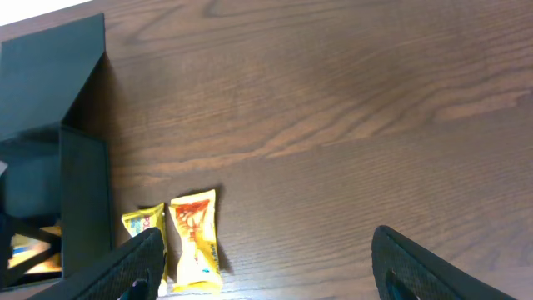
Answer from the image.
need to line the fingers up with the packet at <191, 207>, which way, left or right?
Left.
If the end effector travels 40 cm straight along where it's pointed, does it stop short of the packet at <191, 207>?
Nope.
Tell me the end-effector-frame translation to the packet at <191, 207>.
Left: 9.3 cm, down: 14.0 cm, forward: 20.8 cm.
